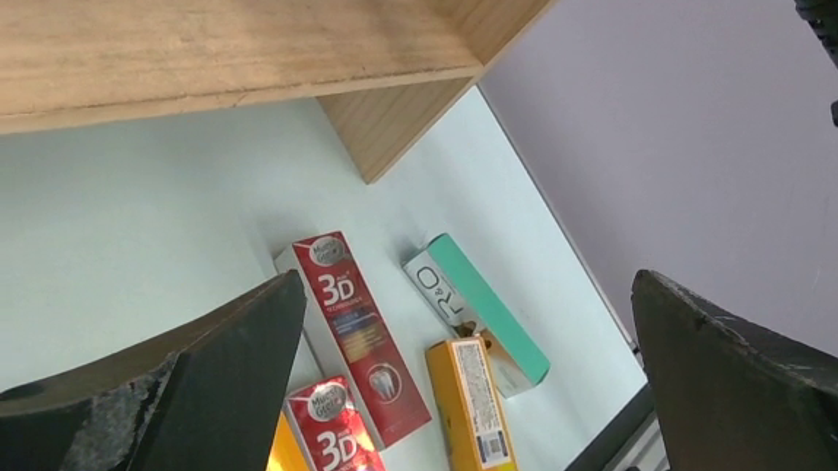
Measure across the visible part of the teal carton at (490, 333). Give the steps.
Actual size: about 18.3 cm
Endpoints: (425, 250), (532, 386)
Size in the image = sqrt((532 - 425)^2 + (386 - 250)^2) = 173 px
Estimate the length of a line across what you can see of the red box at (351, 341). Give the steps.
Actual size: about 19.3 cm
Endpoints: (302, 241), (399, 440)
Size in the image = sqrt((399 - 302)^2 + (440 - 241)^2) = 221 px
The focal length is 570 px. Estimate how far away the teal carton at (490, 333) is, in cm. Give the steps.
Distance from the camera = focal length * actual size / size in the image = 570 * 18.3 / 173 = 60.3 cm
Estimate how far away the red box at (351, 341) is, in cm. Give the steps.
Distance from the camera = focal length * actual size / size in the image = 570 * 19.3 / 221 = 49.8 cm
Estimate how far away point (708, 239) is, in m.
0.79
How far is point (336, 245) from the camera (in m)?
0.53
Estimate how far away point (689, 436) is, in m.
0.11
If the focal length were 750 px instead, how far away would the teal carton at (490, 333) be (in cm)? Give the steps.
Distance from the camera = focal length * actual size / size in the image = 750 * 18.3 / 173 = 79.3 cm
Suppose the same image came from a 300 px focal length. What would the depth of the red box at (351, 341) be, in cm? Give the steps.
Distance from the camera = focal length * actual size / size in the image = 300 * 19.3 / 221 = 26.2 cm
